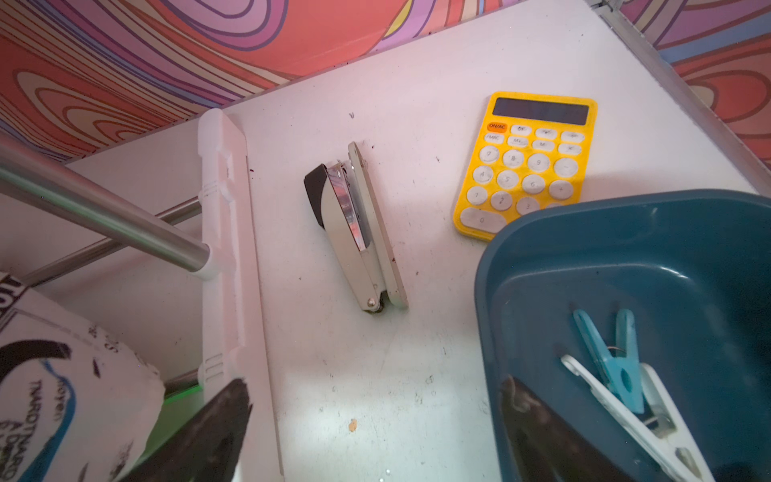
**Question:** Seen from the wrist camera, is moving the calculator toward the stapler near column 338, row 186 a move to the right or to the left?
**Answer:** left

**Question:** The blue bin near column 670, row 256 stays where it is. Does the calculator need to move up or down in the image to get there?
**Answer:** down

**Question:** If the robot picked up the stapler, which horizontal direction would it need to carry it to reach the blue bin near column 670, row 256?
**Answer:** right

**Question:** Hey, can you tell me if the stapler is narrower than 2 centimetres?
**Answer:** no

